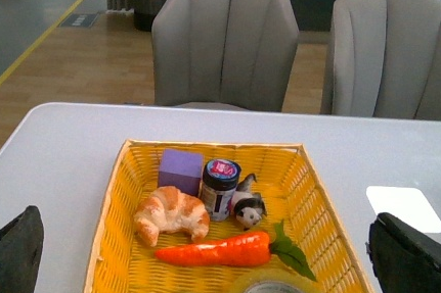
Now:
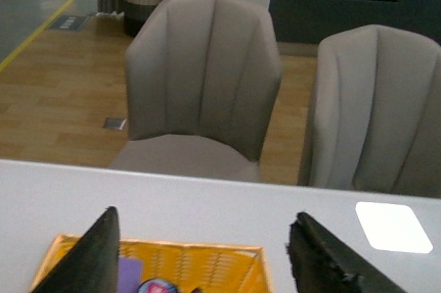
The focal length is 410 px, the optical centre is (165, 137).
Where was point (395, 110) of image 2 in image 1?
[405, 63]
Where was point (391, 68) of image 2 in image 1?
[400, 24]
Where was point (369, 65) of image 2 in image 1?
[380, 22]
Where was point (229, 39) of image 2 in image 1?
[249, 6]
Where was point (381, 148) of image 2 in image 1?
[393, 101]
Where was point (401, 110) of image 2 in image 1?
[411, 63]
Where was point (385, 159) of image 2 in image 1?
[397, 111]
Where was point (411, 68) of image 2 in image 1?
[419, 23]
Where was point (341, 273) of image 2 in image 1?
on the gripper
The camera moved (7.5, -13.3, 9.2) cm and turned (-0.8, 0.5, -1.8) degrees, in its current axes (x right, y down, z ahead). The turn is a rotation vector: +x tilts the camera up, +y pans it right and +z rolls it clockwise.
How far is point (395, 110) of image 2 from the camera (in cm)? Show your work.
Same point in image 1: (405, 63)
Lens distortion: small
With the camera's turn undone = (405, 63) rotated by (0.8, -0.5, 1.8) degrees = (403, 65)
Parallax in y = 65 - 110 = -45 px
Pixels from centre = 65 - 137 = -72 px
Depth = (focal length × move down - pixels from centre × move ahead) / parallax = (410 × (-13.3) - (-72) × 9.2) / (-45) = (-5453 - (-662.4)) / (-45) = -4790.6 / (-45) = 106.5 cm
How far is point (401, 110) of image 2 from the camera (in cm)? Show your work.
Same point in image 1: (411, 63)
Lens distortion: small
With the camera's turn undone = (411, 63) rotated by (0.8, -0.5, 1.8) degrees = (409, 65)
Parallax in y = 65 - 110 = -45 px
Pixels from centre = 65 - 137 = -72 px
Depth = (focal length × move down - pixels from centre × move ahead) / parallax = (410 × (-13.3) - (-72) × 9.2) / (-45) = (-5453 - (-662.4)) / (-45) = -4790.6 / (-45) = 106.5 cm
